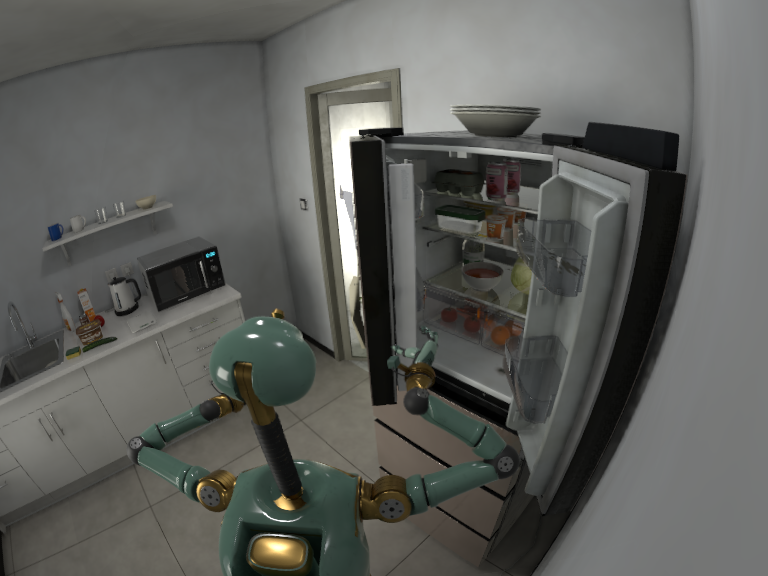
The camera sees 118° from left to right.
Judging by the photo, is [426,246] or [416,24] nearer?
[426,246]

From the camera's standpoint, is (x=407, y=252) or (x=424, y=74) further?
(x=424, y=74)

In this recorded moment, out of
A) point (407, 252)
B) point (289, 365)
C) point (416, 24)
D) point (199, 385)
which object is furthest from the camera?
point (199, 385)

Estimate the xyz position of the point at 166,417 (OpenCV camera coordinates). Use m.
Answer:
(-1.419, 0.845, 2.036)

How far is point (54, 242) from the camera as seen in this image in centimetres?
157.3

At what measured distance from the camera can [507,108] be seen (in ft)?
2.71

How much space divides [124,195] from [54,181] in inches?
20.32

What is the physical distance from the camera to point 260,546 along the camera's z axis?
48.8 cm

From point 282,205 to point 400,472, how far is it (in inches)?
85.75

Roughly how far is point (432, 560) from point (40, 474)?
93.70 inches

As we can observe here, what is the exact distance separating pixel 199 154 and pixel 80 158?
2.840 ft

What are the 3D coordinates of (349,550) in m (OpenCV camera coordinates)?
(-0.056, 0.429, 0.501)

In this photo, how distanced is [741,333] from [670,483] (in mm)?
55

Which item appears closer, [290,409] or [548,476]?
[548,476]

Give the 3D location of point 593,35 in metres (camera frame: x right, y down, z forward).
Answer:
(0.746, -0.899, 0.959)

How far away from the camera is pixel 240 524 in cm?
51.8

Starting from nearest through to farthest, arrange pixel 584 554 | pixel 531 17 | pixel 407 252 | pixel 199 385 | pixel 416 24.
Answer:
pixel 584 554
pixel 407 252
pixel 531 17
pixel 416 24
pixel 199 385

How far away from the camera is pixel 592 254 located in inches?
17.86

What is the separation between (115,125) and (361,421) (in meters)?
2.58

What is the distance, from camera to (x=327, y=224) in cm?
255.3

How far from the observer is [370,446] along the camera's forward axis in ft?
7.22

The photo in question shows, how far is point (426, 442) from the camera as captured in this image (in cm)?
127.6

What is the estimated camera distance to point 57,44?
1.08 m
